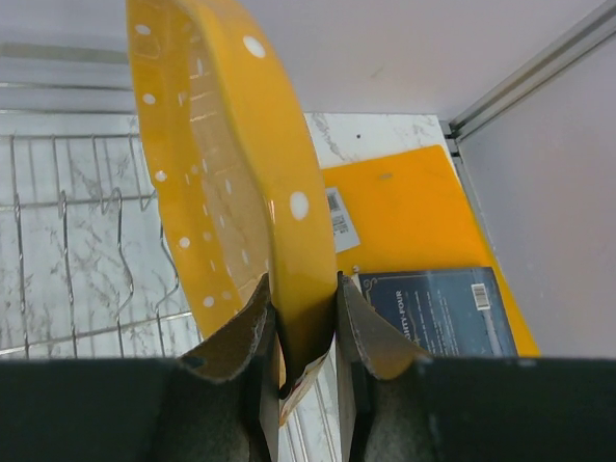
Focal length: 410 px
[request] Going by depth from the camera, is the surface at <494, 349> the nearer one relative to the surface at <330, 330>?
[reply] No.
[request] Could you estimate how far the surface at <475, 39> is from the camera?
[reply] 16.9 inches.
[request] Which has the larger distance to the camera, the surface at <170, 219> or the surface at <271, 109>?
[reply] The surface at <170, 219>.
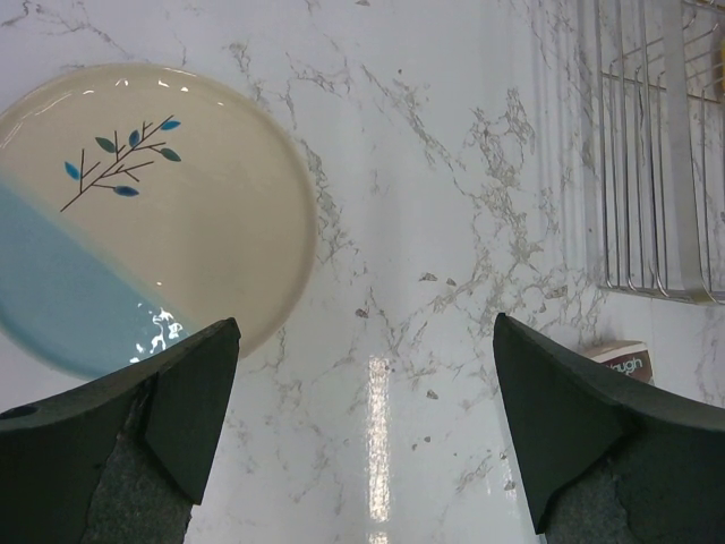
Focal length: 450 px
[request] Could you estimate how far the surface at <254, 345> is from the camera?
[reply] 11.8 inches.
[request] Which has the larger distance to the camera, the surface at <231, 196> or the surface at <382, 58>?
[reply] The surface at <382, 58>.
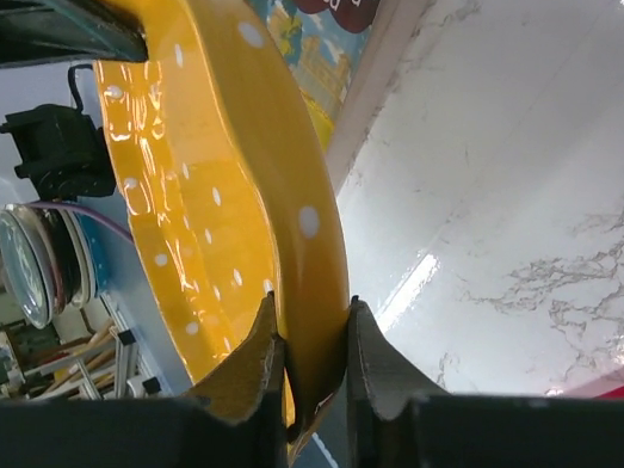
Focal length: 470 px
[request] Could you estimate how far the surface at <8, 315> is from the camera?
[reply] 149.6 inches.
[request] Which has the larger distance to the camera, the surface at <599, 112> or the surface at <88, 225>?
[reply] The surface at <88, 225>.
